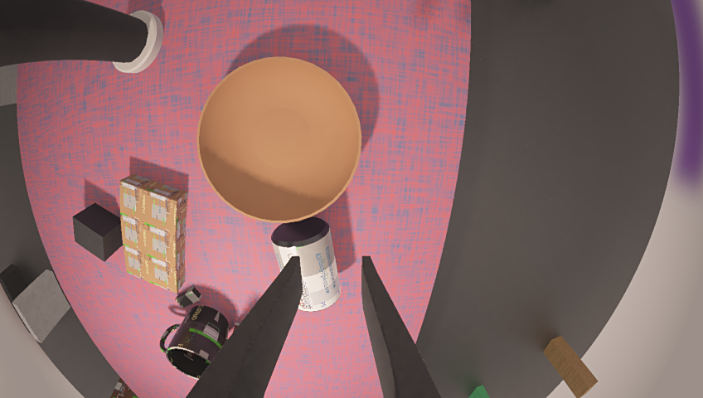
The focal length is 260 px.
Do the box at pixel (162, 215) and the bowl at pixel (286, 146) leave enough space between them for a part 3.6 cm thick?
Yes.
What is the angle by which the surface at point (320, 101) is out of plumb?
Approximately 54°.
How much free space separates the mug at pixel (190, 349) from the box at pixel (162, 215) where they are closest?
Approximately 5.3 cm.
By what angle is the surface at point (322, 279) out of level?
Approximately 32°.
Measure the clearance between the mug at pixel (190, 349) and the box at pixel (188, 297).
Approximately 1.1 cm.
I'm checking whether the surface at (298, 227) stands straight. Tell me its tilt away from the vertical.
Approximately 0°.
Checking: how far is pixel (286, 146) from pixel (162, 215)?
Approximately 19.7 cm.
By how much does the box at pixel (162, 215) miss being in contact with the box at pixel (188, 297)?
Approximately 1.7 cm.
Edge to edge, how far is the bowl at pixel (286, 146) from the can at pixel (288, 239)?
Approximately 1.5 cm.
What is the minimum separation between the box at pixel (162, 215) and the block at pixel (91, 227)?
Approximately 2.2 cm.
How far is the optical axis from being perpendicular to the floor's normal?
Approximately 69°.
